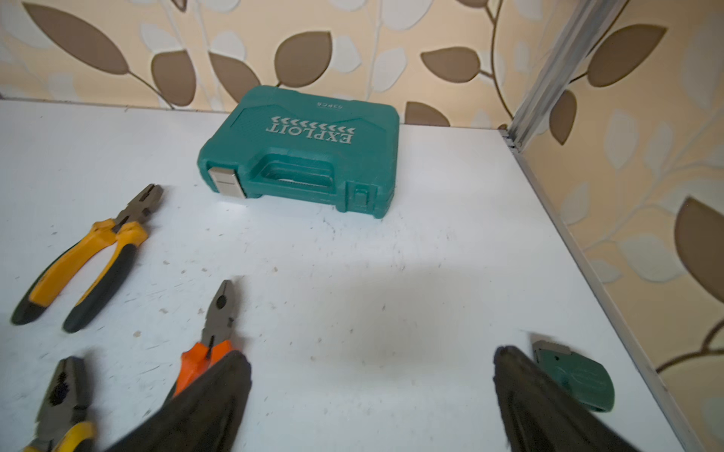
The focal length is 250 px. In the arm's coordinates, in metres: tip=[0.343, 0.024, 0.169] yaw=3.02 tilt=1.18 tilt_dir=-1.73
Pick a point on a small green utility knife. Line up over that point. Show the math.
Small green utility knife: pixel (575, 379)
Spot straight below the gripper: (357, 419)
Error right in the image ≈ 0.199 m
Error up in the image ≈ 0.029 m
Image right, in the arm's axes = (cos(yaw), sin(yaw)) = (cos(3.02), sin(3.02)) = (-0.993, 0.121)
Image up, in the arm's axes = (-sin(yaw), cos(yaw)) = (-0.121, -0.993)
Move = error right × image right + error up × image up = 0.199 × (-0.993, 0.121) + 0.029 × (-0.121, -0.993) = (-0.201, -0.005) m
Goal = tip + move = (0.343, 0.024) + (-0.201, -0.005) = (0.142, 0.019) m
Length of the move = √((-0.201)² + (-0.005)²) = 0.201 m
Lined up before moving (within 0.02 m)? 0.201 ≥ 0.02, so no
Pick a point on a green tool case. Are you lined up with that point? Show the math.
Green tool case: pixel (302, 153)
Spot straight below the gripper: (357, 419)
Error right in the image ≈ -0.085 m
Error up in the image ≈ 0.258 m
Image right, in the arm's axes = (cos(yaw), sin(yaw)) = (cos(3.02), sin(3.02)) = (-0.993, 0.121)
Image up, in the arm's axes = (-sin(yaw), cos(yaw)) = (-0.121, -0.993)
Move = error right × image right + error up × image up = -0.085 × (-0.993, 0.121) + 0.258 × (-0.121, -0.993) = (0.053, -0.266) m
Goal = tip + move = (0.343, 0.024) + (0.053, -0.266) = (0.396, -0.242) m
Length of the move = √(0.053² + (-0.266)²) = 0.271 m
Lined up (within 0.02 m)? 0.271 ≥ 0.02, so no
